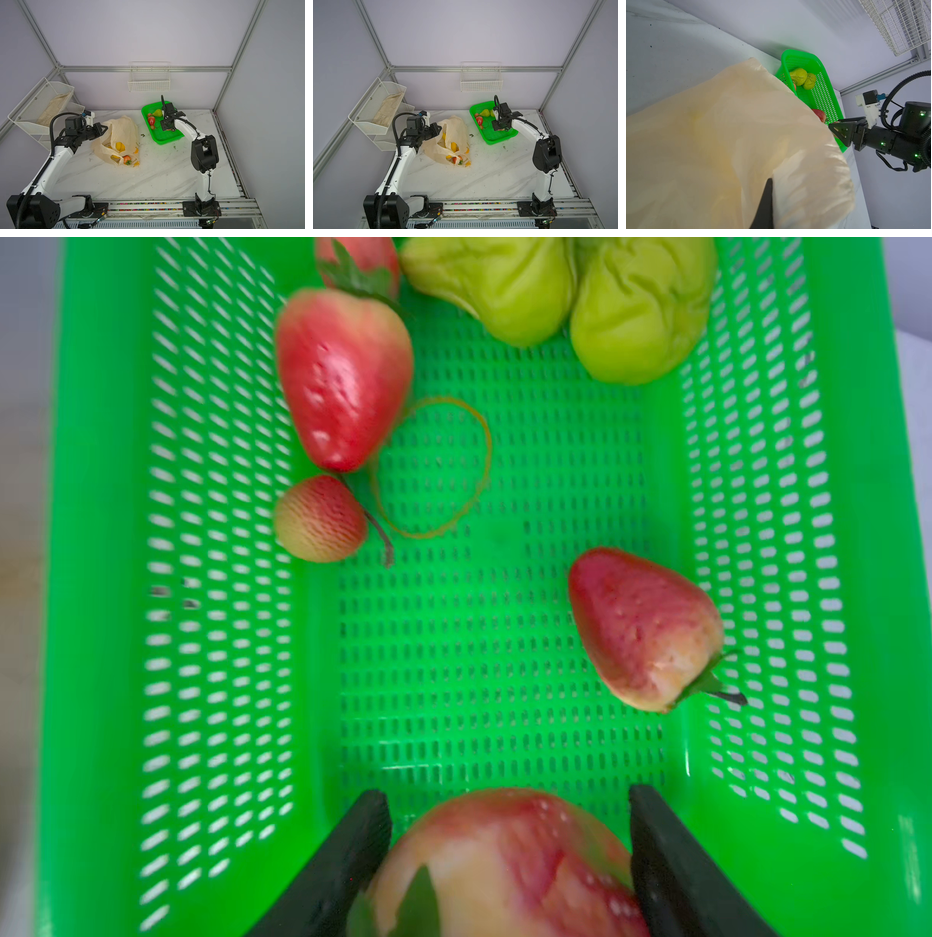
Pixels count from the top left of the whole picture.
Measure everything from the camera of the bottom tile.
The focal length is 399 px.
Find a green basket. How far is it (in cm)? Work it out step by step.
Location: (97, 605)
Edge pixels: (47, 592), (927, 592)
Apparent span = 927 - 47 = 880 px
True span: about 26.1 cm
Depth = focal length * true span / apparent span = 399 * 26.1 / 880 = 11.8 cm
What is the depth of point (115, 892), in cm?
11.3
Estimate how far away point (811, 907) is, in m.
0.145
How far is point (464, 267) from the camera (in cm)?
18.1
